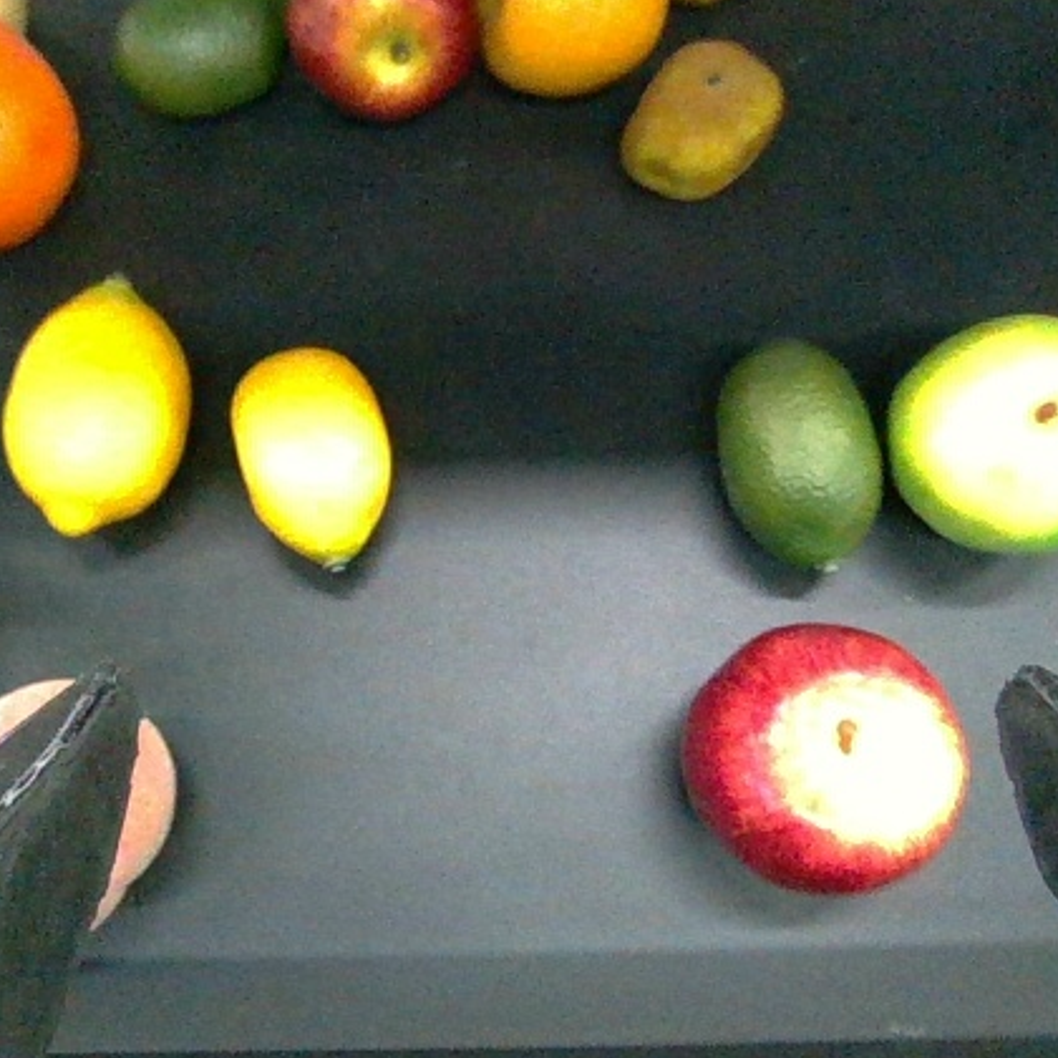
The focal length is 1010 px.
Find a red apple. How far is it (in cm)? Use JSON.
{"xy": [822, 754], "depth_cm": 27.9}
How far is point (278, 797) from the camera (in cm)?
34.3
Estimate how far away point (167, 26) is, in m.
0.41
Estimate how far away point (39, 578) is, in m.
0.37
